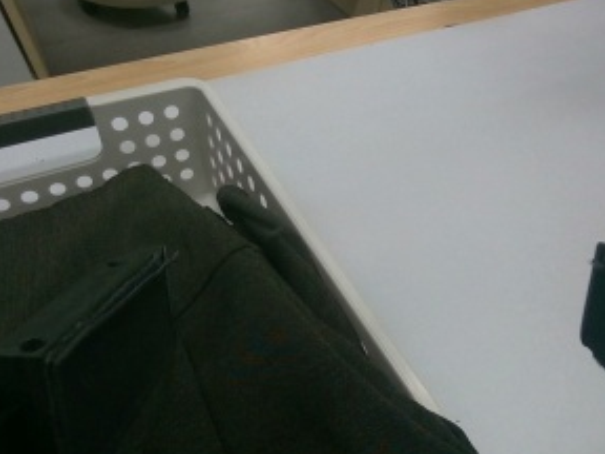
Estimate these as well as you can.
Is the spot at pixel column 238, row 291 nearer to the point the photo was taken from than the spot at pixel column 448, row 26?
1. No
2. Yes
-> 2
How far from the camera would you say the spot at pixel column 188, row 282 is?
1. 39.1 cm
2. 20.1 cm
-> 2
Report the depth value at the spot at pixel column 150, row 267.
1. 8.2 cm
2. 1.9 cm
3. 16.9 cm
4. 4.0 cm
-> 1
